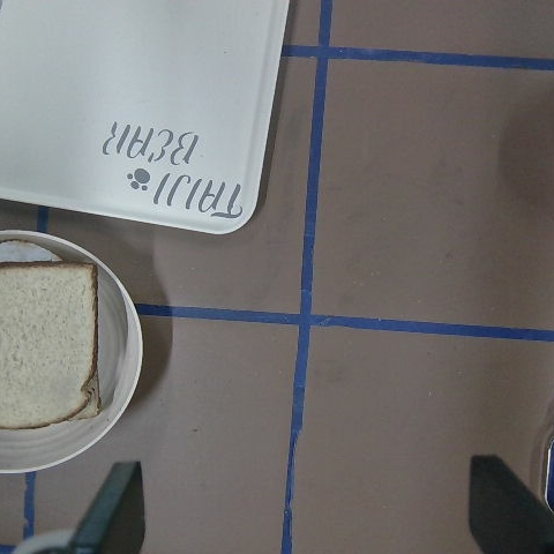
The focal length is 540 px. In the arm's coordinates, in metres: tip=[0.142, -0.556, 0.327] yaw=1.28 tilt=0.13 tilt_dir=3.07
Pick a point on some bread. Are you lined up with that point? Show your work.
Bread: at (23, 314)
Where the gripper would land: (288, 344)
Gap right in the picture ≈ -0.218 m
Gap up in the picture ≈ 0.035 m
Picture right, in the arm's axes = (cos(yaw), sin(yaw)) = (cos(1.28), sin(1.28)) = (0.287, 0.958)
Picture up, in the arm's axes = (-sin(yaw), cos(yaw)) = (-0.958, 0.287)
Move = gap right × picture right + gap up × picture up = -0.218 × (0.287, 0.958) + 0.035 × (-0.958, 0.287) = (-0.096, -0.199) m
Target = tip + move = (0.142, -0.556) + (-0.096, -0.199) = (0.046, -0.755) m
Length of the move = √((-0.096)² + (-0.199)²) = 0.221 m
Lined up (within 0.02 m)? 0.221 ≥ 0.02, so no
